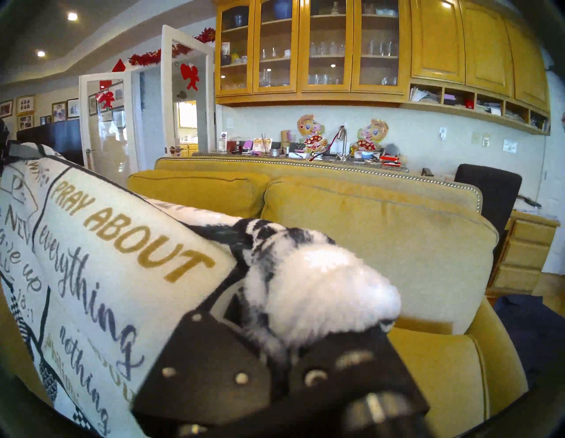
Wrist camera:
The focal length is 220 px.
What's the camera's distance to the surface at <128, 137>, in m? Reply in plain English.
Answer: Along the camera's viewing axis, the surface at <128, 137> is 2.9m out.
Tell me if the surface at <347, 203> is farther away than the white tuft at <324, 291>. (yes/no)
Answer: Yes.
Which is farther away in this picture, the surface at <430, 347> or the surface at <245, 108>? Reply in plain English.
Answer: Between the surface at <430, 347> and the surface at <245, 108>, the object deeper in the scene is the surface at <245, 108>.
